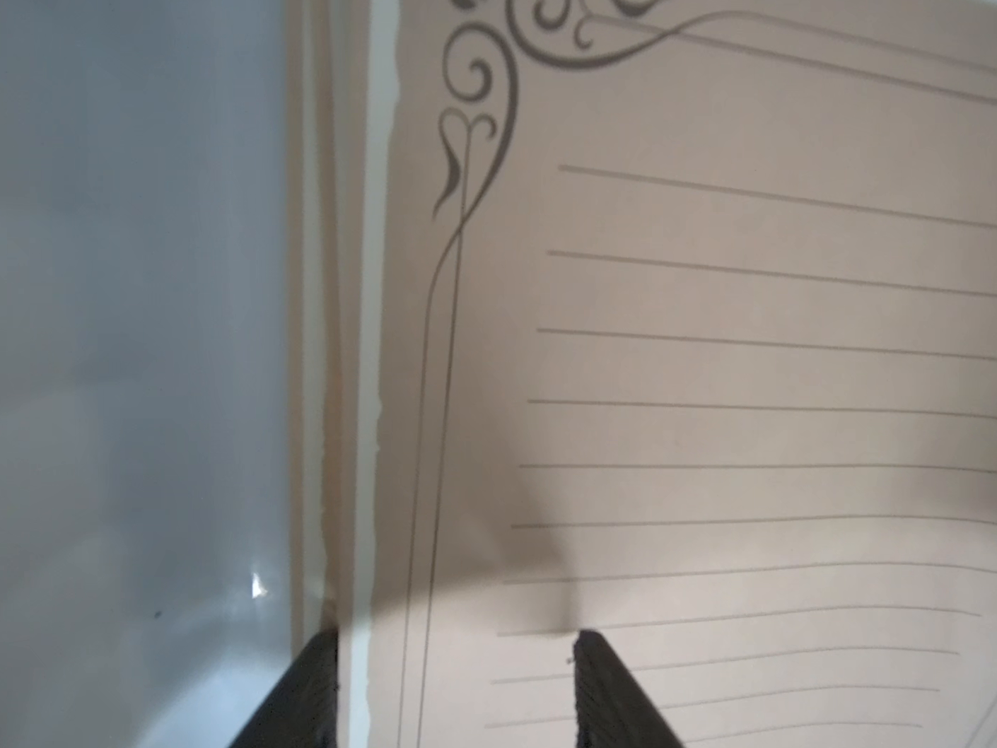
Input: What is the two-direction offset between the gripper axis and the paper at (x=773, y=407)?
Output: right 60 millimeters, then up 44 millimeters
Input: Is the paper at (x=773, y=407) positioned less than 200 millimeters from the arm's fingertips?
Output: yes
